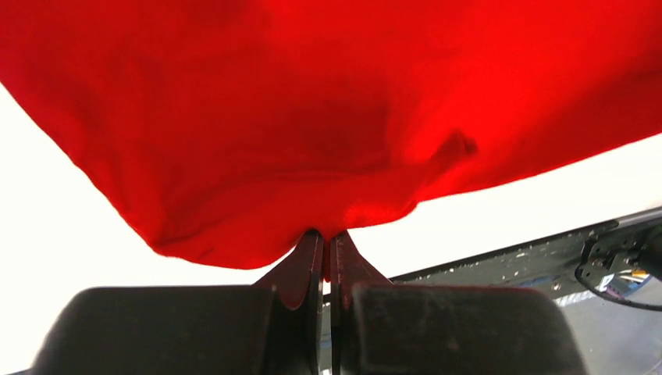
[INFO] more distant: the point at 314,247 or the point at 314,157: point at 314,157
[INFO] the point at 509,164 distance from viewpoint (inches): 11.4
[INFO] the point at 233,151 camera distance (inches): 9.4
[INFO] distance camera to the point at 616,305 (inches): 19.4
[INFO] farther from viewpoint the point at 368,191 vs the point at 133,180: point at 368,191
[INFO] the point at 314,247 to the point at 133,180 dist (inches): 6.8
